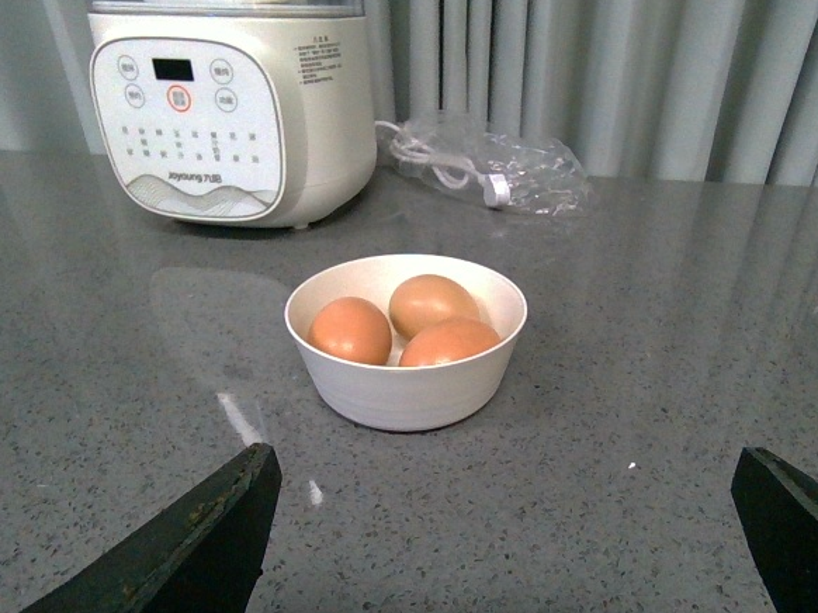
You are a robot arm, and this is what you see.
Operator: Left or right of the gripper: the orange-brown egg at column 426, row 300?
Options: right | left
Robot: left
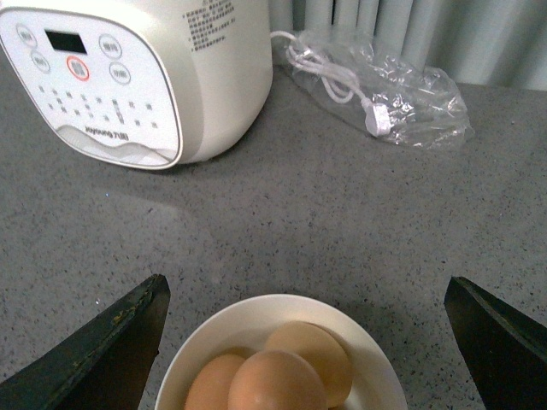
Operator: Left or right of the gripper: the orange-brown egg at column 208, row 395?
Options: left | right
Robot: left
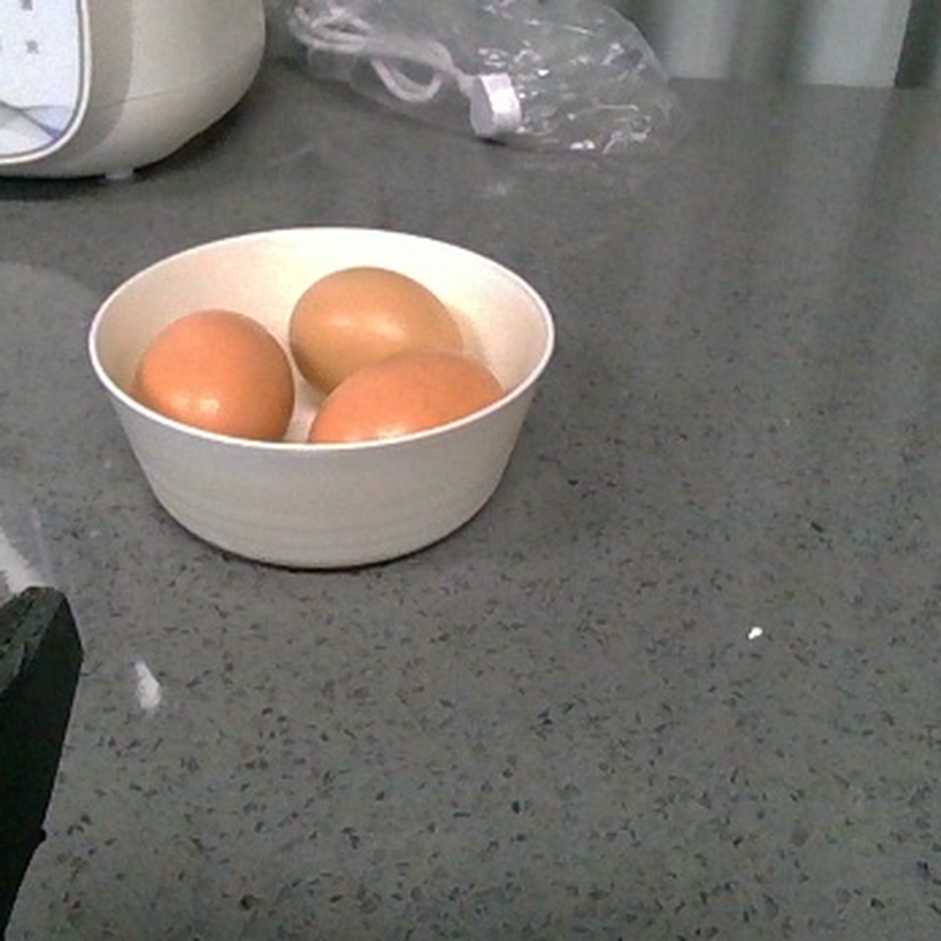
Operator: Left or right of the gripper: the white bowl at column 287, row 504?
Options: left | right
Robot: left
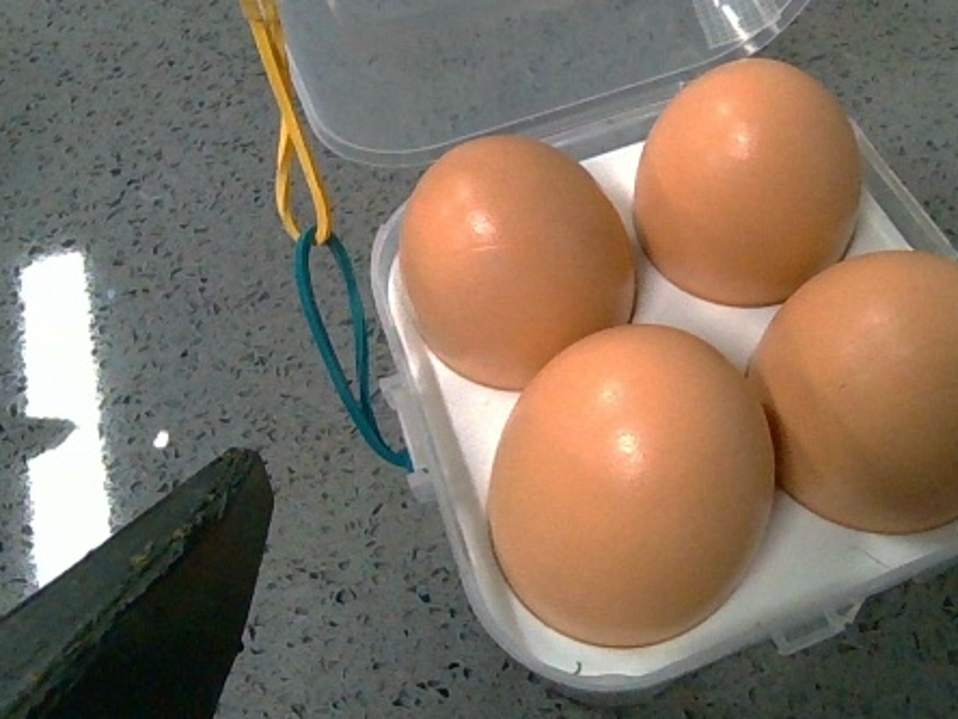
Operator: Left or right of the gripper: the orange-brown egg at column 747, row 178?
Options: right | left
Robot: right
